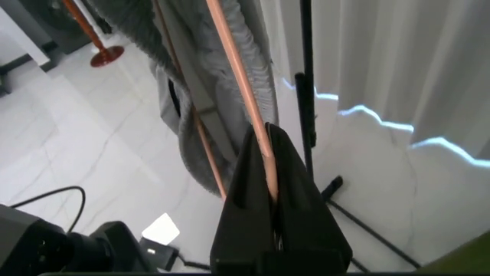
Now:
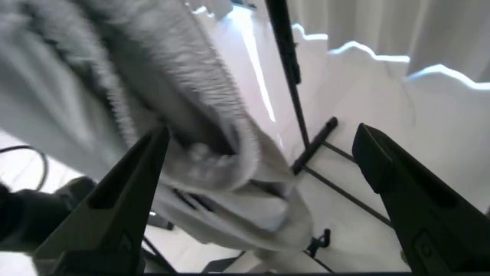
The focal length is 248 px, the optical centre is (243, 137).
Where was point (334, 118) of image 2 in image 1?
[339, 177]
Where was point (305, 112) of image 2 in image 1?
[313, 166]
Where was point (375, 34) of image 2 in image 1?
[383, 102]
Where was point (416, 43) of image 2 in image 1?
[419, 116]
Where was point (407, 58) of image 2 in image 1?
[411, 128]
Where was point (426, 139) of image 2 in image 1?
[428, 208]
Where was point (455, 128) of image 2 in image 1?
[456, 201]
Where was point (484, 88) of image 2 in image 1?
[483, 165]
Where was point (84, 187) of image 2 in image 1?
[118, 232]
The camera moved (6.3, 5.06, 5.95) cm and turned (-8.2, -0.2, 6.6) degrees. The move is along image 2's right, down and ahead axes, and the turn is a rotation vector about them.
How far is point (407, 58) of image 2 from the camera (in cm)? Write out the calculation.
Same point in image 1: (411, 128)
Lens distortion: small
Without the rotation = (411, 128) rotated by (8.2, 0.2, -6.6) degrees = (412, 72)
Shift in y = 72 - 58 = 14 px
Pixels from centre = 72 - 137 = -65 px
Depth = (focal length × move down - pixels from centre × move ahead) / shift = (248 × 5.06 - (-65) × 5.95) / 14 = (1254.88 - (-386.75)) / 14 = 1641.63 / 14 = 117.3 cm
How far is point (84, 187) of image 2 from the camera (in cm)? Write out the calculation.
Same point in image 1: (118, 232)
Lens distortion: small
Without the rotation = (118, 232) rotated by (8.2, 0.2, -6.6) degrees = (134, 206)
Shift in x = 134 - 84 = 50 px
Pixels from centre = 134 - 243 = -109 px
Depth = (focal length × move right - pixels from centre × move ahead) / shift = (248 × 6.3 - (-109) × 5.95) / 50 = (1562.4 - (-648.55)) / 50 = 2210.95 / 50 = 44.2 cm
